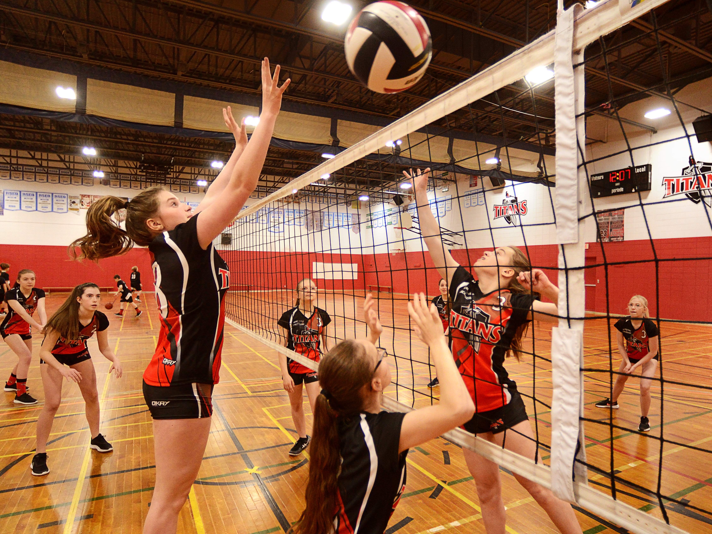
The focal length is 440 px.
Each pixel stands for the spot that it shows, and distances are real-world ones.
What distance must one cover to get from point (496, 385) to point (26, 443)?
5454 mm

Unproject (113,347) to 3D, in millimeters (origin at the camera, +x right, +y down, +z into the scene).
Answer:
(-5764, 2008, 10900)

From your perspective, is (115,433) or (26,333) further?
(26,333)

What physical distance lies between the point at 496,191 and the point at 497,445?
11.7 metres

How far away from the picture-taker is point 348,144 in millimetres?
12357

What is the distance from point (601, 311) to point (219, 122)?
49.2ft

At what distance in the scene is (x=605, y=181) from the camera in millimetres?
14220

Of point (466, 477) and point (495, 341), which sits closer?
point (495, 341)

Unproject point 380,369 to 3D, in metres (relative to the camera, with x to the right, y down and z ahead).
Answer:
(0.10, 0.40, 1.63)

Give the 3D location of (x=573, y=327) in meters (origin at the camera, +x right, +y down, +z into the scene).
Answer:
(0.92, 0.26, 1.74)

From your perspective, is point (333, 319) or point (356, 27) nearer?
point (356, 27)

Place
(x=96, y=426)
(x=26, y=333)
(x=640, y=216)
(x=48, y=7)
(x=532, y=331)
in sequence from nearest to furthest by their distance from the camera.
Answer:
(x=532, y=331), (x=96, y=426), (x=26, y=333), (x=48, y=7), (x=640, y=216)

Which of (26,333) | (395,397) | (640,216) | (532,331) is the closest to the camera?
(532,331)

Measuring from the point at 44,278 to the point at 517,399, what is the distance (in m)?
26.7

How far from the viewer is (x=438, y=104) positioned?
254cm

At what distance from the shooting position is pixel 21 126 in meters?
17.9

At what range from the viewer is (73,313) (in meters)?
4.21

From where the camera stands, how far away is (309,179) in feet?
14.6

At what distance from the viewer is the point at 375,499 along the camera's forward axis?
1.45 meters

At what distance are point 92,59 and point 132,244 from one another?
11.0 m

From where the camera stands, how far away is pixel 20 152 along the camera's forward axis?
76.5ft

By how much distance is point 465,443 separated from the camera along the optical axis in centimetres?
214

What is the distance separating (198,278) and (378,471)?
131 cm
